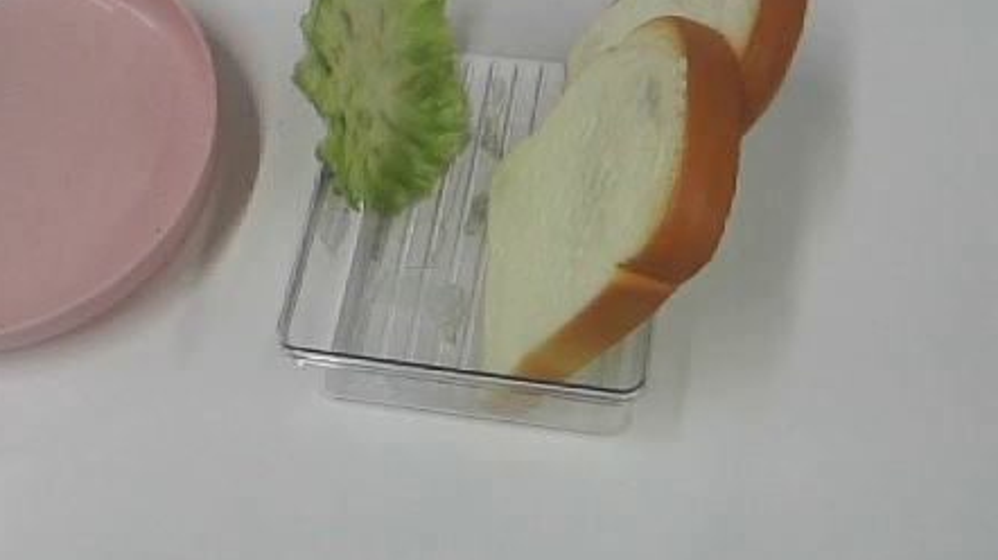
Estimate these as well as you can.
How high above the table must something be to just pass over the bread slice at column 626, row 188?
approx. 12.3 cm
